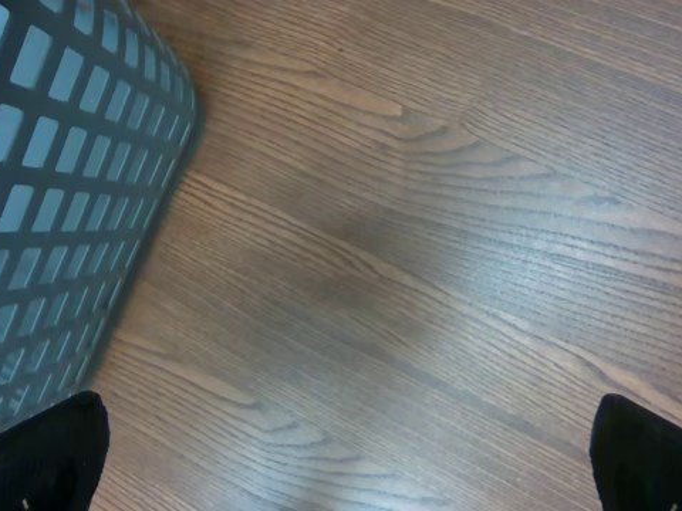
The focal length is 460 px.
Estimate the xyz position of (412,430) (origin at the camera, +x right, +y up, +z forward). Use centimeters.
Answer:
(6.1, -14.9, 38.8)

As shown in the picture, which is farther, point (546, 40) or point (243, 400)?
point (243, 400)

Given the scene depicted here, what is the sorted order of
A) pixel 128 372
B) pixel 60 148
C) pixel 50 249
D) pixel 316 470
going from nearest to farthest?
pixel 60 148 < pixel 50 249 < pixel 316 470 < pixel 128 372

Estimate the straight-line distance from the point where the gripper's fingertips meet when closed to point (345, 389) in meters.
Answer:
0.31

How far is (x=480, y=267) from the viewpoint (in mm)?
376

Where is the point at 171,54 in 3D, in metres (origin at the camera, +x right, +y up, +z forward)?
(-0.121, 0.144, 0.330)

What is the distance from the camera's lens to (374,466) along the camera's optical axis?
39.5cm

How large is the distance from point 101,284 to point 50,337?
55 millimetres

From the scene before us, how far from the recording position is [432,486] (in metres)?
0.39

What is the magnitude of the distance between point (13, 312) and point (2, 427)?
4.11 inches

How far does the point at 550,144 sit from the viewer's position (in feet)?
1.20

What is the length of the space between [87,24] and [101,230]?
0.15 meters

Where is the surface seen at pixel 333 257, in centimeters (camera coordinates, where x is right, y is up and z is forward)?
(-0.7, -0.2, 39.7)

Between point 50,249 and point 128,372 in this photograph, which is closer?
point 50,249

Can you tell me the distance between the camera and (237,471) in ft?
1.37

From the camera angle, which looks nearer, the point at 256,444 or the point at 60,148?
the point at 60,148

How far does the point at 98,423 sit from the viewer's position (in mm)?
95

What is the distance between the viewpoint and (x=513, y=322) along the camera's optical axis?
37.3 centimetres

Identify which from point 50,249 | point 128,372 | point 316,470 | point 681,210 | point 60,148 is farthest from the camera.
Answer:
point 128,372

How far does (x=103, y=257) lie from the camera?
1.175 ft

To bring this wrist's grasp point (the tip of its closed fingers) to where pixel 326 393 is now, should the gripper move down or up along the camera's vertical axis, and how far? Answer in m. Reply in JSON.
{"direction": "down", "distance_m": 0.086}

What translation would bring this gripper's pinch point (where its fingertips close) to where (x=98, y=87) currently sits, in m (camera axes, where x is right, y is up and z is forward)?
(-0.138, 0.130, 0.168)

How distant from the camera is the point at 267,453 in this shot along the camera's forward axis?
0.41 m

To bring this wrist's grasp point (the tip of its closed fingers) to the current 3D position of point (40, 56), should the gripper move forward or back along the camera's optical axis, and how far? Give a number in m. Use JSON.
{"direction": "forward", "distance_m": 0.122}

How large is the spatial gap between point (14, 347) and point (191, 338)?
141 millimetres

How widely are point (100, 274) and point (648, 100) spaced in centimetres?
45.1

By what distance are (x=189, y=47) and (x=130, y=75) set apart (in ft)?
0.51
